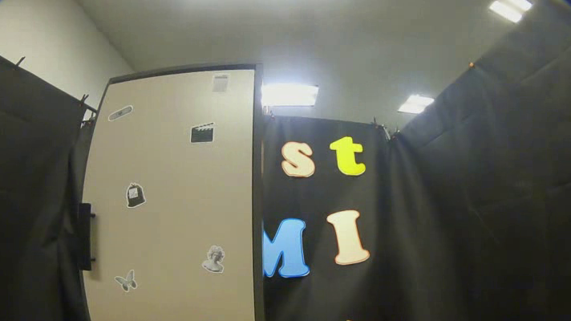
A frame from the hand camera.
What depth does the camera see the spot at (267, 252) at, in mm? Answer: 1075 mm.
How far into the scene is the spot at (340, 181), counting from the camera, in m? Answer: 1.321 m.
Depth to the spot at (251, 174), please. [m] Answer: 0.469 m.
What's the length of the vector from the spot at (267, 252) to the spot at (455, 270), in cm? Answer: 79.2 cm.
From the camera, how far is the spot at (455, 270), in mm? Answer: 675 mm.
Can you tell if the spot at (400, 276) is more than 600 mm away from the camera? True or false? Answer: True.
